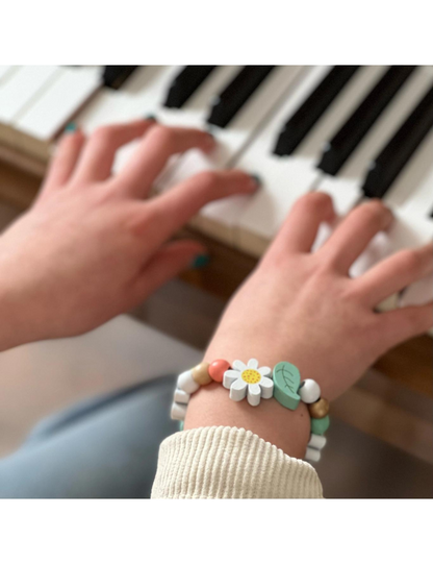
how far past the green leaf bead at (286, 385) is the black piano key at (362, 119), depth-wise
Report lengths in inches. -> About 4.3 inches
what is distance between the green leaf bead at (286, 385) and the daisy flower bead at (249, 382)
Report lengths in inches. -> About 0.7 inches
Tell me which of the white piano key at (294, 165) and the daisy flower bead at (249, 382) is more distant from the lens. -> The white piano key
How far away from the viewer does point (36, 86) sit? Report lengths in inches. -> About 24.2 inches
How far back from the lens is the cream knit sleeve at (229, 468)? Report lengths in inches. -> About 16.2 inches
